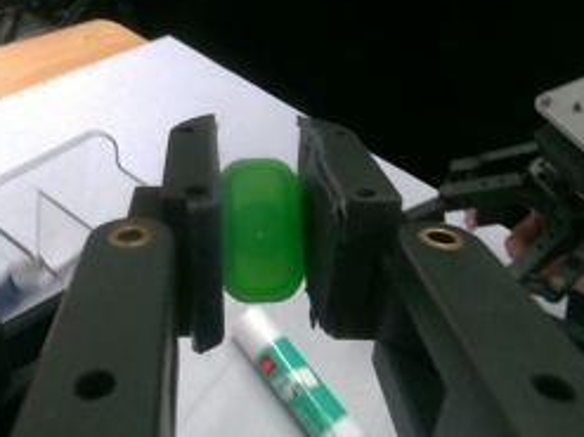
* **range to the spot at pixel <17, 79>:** 478 millimetres.
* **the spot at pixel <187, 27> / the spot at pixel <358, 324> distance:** 1293 millimetres.
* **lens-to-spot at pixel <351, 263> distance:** 93 millimetres.
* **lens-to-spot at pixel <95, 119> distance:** 443 millimetres.
